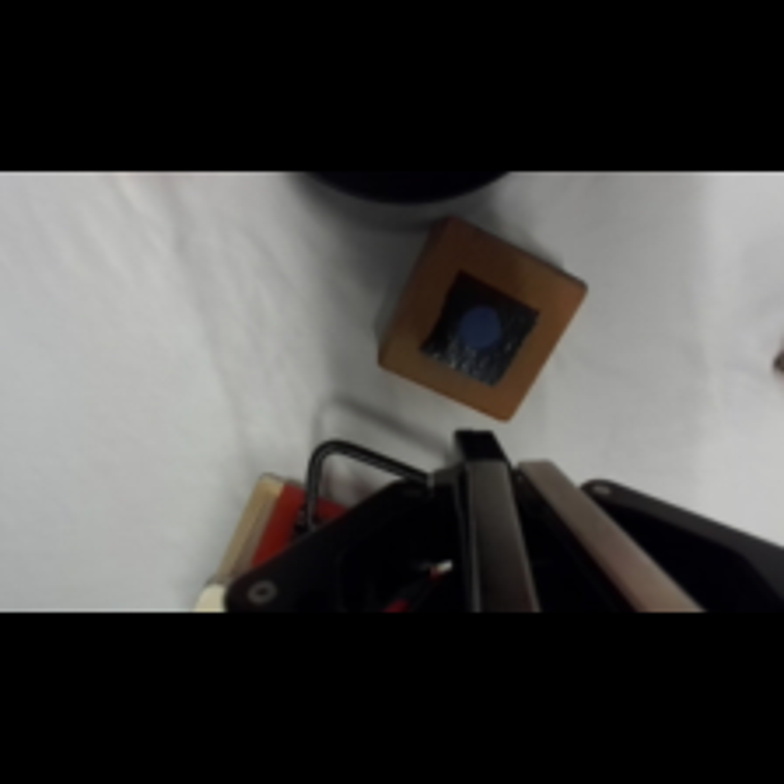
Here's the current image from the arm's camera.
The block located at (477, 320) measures 9.0 centimeters across.
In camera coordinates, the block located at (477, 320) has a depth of 23.5 centimeters.
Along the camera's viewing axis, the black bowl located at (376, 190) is 20.1 centimeters out.
